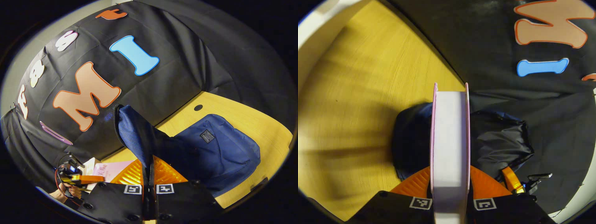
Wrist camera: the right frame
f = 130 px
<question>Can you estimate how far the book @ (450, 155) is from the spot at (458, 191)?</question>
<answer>Roughly 3.5 cm</answer>
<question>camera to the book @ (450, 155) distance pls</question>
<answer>Roughly 9.2 cm</answer>
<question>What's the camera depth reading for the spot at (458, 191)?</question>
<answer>Roughly 8.1 cm</answer>
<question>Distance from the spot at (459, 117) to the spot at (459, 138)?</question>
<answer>Roughly 1.9 cm</answer>
